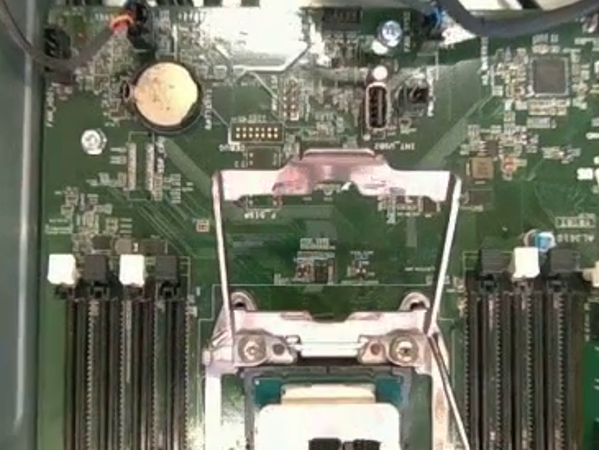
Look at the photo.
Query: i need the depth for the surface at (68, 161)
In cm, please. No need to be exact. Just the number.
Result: 21
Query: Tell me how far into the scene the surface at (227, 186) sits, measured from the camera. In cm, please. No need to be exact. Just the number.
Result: 20
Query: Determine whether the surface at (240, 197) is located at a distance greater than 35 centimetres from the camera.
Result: nope
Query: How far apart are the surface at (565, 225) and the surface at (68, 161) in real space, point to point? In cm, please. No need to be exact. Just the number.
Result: 16
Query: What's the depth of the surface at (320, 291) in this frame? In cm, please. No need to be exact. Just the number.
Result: 21
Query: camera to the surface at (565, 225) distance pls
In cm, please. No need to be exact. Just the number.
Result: 21
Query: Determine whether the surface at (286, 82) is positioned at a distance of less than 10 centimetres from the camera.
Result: nope
